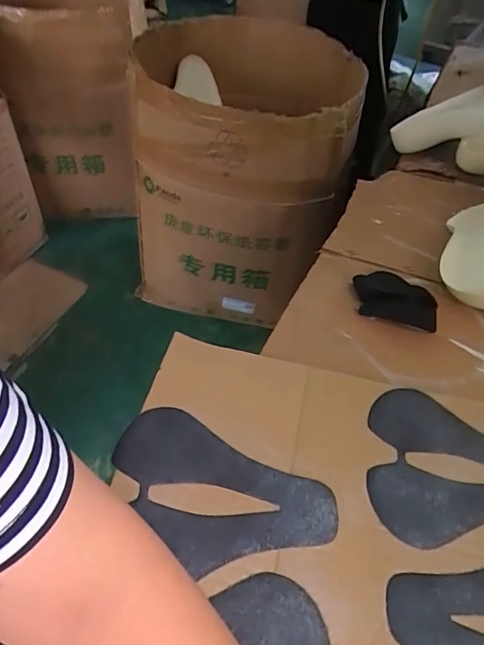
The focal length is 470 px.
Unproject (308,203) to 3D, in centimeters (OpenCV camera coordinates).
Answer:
(17.3, -30.9, 120.8)

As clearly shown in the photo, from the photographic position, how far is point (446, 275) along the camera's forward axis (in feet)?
2.521

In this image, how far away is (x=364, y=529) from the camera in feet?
1.638

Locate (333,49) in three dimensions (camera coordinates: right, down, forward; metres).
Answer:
(0.263, -0.785, 1.342)

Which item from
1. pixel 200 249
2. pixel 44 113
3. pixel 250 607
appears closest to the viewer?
pixel 250 607

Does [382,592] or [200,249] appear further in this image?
[200,249]

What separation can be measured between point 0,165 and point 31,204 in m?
0.197

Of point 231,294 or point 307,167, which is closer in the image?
point 307,167

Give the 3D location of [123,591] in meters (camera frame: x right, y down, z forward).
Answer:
(-0.063, 0.143, 0.247)

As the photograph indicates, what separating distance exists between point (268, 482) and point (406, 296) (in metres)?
0.411

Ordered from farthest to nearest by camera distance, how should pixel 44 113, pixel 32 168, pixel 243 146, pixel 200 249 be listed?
1. pixel 32 168
2. pixel 44 113
3. pixel 200 249
4. pixel 243 146

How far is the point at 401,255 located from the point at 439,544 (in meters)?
0.518

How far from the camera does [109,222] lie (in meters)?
1.825

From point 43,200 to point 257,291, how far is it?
1012 mm

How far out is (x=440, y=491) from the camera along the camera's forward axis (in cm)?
52.7

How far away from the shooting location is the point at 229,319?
5.247 ft

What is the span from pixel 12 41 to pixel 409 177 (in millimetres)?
1253

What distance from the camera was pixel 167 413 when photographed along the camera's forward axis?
0.538m

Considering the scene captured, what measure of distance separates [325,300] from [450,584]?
433mm

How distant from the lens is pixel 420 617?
45.0cm

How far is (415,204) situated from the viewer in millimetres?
966

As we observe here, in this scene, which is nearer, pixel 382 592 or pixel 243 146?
pixel 382 592

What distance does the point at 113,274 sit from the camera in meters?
1.834
